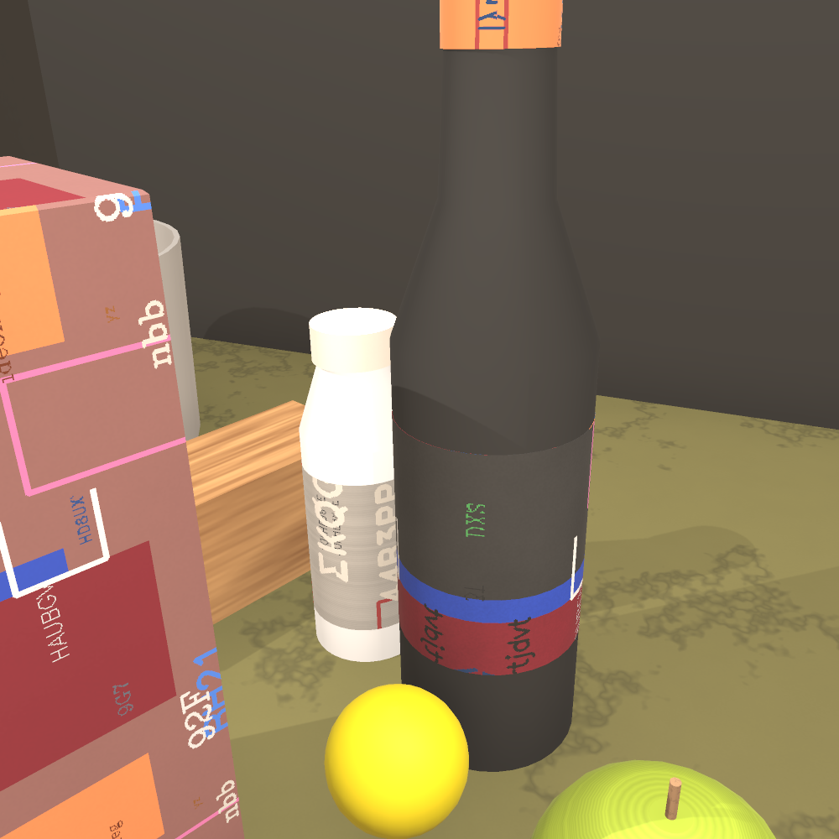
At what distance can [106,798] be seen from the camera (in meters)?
0.190

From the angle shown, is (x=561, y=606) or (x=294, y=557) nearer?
(x=561, y=606)

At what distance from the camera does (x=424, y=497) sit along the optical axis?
0.796 ft

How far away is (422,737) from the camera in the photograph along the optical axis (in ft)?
0.780

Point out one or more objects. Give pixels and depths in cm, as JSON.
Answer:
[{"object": "ball", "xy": [396, 761], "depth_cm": 23.4}]

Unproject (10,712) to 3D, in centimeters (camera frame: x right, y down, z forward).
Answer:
(-8.0, 5.8, 16.8)

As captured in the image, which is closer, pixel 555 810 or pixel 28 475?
pixel 28 475

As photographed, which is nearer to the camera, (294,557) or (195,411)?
(294,557)

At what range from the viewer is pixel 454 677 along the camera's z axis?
0.263 meters

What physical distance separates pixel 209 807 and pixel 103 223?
0.146m

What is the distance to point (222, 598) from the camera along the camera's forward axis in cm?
34.6

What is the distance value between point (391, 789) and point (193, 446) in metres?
0.186

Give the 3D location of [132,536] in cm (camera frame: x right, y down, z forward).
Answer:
(-5.9, 2.4, 17.5)

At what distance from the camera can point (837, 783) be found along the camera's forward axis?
0.884 ft

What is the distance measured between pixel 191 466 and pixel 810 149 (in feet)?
1.162

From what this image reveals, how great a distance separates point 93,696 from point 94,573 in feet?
0.095

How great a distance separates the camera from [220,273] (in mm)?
635

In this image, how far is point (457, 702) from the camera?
0.875 feet
